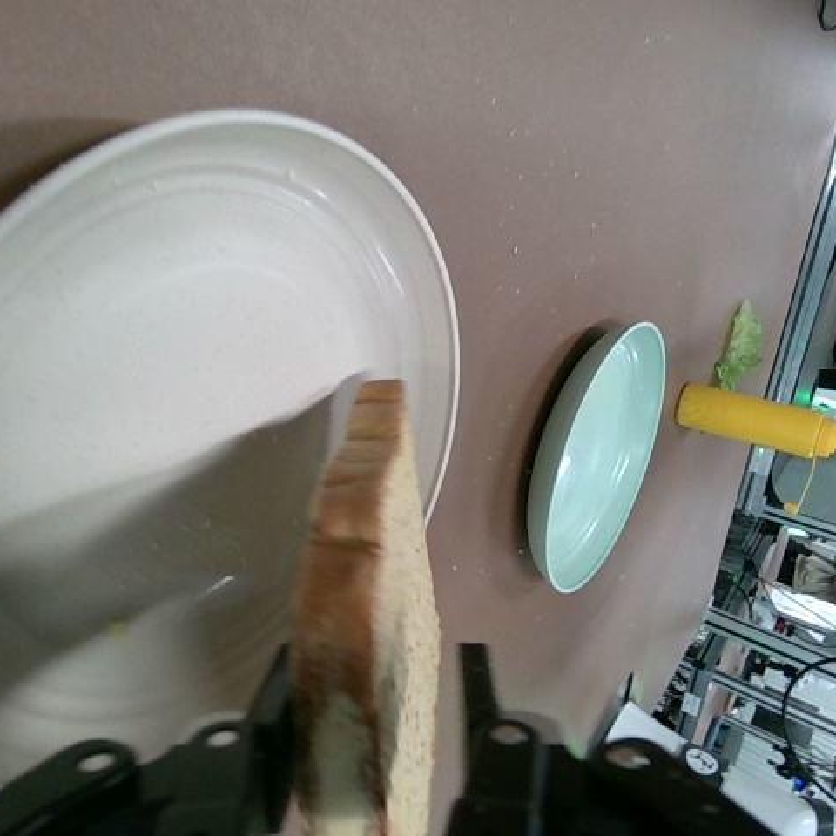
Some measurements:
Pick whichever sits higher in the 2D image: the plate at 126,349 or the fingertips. the plate at 126,349
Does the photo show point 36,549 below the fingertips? no
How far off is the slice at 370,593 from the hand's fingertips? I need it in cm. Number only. 4.8
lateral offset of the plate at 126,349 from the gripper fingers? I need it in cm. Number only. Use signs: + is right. -6.9
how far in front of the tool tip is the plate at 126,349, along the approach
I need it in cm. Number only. 1.9
